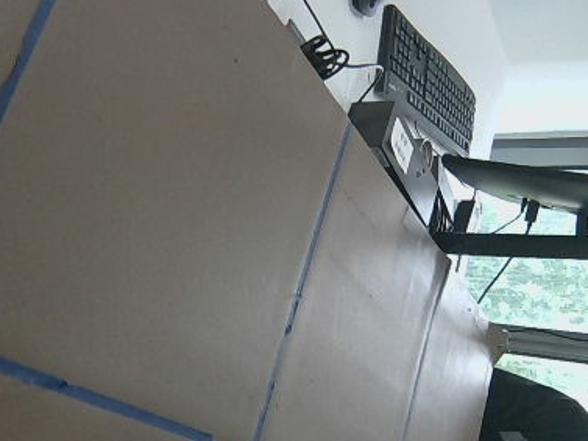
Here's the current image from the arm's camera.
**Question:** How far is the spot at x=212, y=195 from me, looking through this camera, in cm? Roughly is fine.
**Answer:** 64 centimetres.

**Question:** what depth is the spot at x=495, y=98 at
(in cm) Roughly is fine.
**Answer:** 168 centimetres.

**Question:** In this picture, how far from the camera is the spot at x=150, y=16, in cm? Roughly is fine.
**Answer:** 57 centimetres.

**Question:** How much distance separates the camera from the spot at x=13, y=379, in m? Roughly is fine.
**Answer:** 0.47 metres.

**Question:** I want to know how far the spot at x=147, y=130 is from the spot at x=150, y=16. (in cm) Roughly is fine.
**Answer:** 9 centimetres.

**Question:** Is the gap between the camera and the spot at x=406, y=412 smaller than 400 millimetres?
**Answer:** No.

